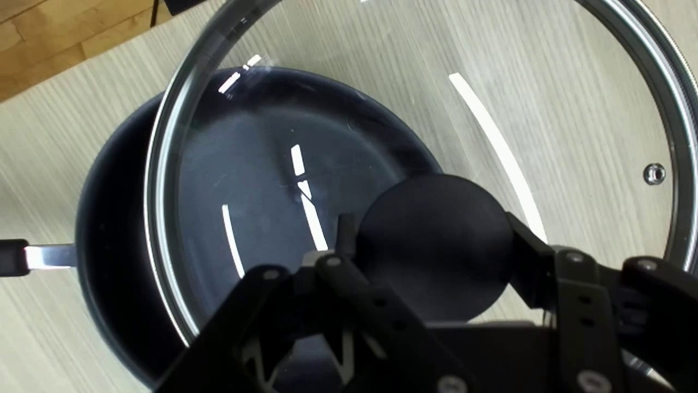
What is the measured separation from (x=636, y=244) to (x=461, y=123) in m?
0.188

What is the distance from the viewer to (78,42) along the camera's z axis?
996mm

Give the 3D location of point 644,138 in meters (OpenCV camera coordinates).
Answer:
(0.238, -0.048, 0.325)

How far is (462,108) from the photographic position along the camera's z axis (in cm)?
31.7

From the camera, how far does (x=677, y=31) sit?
308 millimetres

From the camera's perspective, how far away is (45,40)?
39.34 inches

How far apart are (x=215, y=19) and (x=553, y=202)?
0.290m

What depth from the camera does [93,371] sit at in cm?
36.0

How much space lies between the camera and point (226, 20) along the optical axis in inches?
7.37

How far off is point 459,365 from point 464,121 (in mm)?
271

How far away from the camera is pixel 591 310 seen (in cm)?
9.4

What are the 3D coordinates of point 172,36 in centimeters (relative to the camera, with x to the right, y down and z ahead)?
(-13.4, -12.0, 29.9)

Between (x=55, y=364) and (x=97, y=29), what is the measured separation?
36.26 inches

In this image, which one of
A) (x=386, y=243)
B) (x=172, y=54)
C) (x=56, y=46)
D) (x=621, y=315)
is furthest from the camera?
(x=56, y=46)

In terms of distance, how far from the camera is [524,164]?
0.329m

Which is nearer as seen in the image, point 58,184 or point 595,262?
point 595,262

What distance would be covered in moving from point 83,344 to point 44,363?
42 millimetres

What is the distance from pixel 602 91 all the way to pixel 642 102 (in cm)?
3.4

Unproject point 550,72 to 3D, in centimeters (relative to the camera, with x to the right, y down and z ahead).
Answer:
(15.5, -9.7, 31.3)

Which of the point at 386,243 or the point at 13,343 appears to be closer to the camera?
the point at 386,243

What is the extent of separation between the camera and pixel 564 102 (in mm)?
318

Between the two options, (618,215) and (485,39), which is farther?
(618,215)

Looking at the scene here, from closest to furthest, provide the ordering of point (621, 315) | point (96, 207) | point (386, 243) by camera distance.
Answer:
point (621, 315)
point (386, 243)
point (96, 207)
